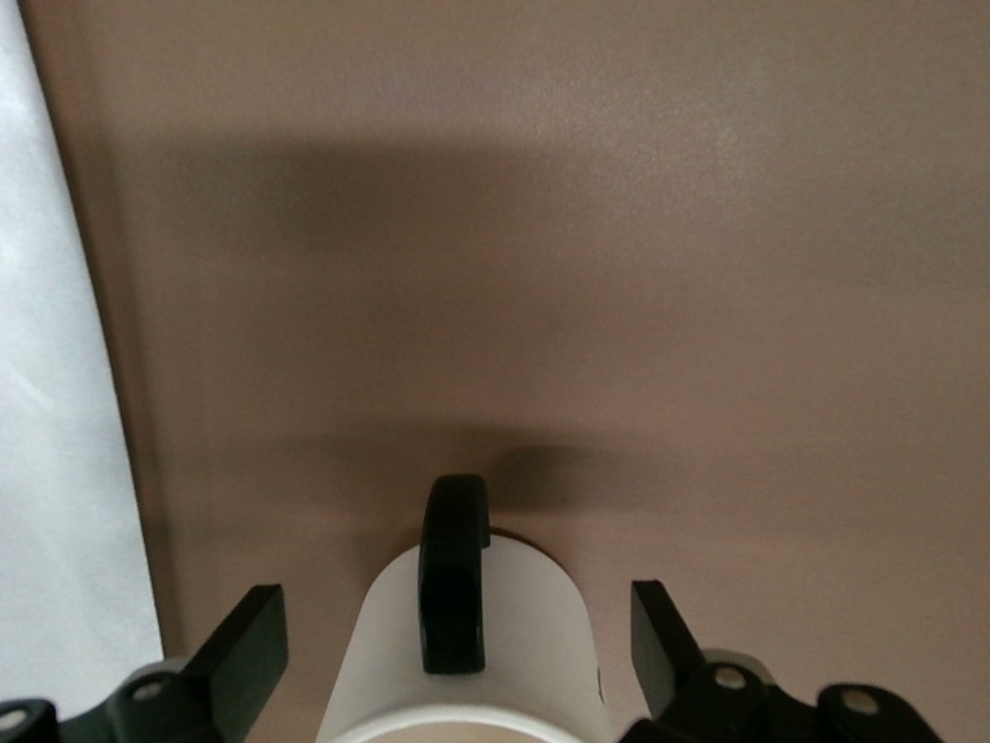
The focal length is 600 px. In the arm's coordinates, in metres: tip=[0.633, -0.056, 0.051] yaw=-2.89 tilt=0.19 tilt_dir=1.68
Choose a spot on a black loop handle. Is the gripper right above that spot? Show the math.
Black loop handle: pixel (455, 568)
Where the gripper would land: (459, 592)
Offset right in the picture ≈ 0.000 m
Offset up in the picture ≈ 0.011 m
Picture right, in the arm's axes = (cos(yaw), sin(yaw)) = (cos(-2.89), sin(-2.89)) = (-0.969, -0.249)
Picture up, in the arm's axes = (-sin(yaw), cos(yaw)) = (0.249, -0.969)
Move = offset right × picture right + offset up × picture up = 0.000 × (-0.969, -0.249) + 0.011 × (0.249, -0.969) = (0.003, -0.011) m
New position = tip + move = (0.633, -0.056) + (0.003, -0.011) = (0.636, -0.067) m
Distance to move = √(0.003² + (-0.011)²) = 0.011 m
Lined up (within 0.02 m)? 0.011 < 0.02, so yes
